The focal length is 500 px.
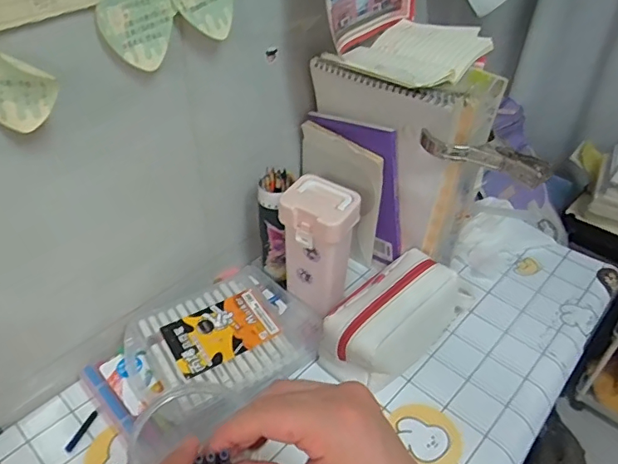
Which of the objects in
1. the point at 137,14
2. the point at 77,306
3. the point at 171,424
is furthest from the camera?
the point at 77,306

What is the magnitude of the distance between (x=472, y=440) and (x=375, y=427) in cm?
31.6

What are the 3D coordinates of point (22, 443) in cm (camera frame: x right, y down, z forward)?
(-30.0, 22.1, 51.5)

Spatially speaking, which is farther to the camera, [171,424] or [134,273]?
[134,273]

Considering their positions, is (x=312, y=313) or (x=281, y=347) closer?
(x=281, y=347)

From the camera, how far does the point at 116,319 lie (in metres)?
0.588

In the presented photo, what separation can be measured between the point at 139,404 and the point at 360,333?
24.6 cm

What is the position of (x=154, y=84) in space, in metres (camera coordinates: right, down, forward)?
(-0.149, -0.142, 0.479)

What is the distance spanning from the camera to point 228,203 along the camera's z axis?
2.094ft

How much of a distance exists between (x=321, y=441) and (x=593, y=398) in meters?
1.415

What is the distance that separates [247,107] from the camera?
591 mm

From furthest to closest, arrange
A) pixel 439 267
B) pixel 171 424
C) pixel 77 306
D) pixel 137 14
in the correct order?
pixel 439 267 → pixel 77 306 → pixel 171 424 → pixel 137 14

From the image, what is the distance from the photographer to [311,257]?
60.3 cm

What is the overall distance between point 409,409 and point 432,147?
30.2 centimetres

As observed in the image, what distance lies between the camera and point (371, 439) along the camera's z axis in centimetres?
28.1

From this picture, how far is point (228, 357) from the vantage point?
1.807 ft

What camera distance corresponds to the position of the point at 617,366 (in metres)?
1.469

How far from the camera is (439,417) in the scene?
56.5 centimetres

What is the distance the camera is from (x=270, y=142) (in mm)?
653

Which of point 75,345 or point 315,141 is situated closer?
point 75,345

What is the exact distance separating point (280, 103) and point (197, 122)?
131 mm

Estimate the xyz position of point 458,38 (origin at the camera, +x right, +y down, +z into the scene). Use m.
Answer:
(0.177, -0.230, 0.600)

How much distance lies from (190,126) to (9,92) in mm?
197
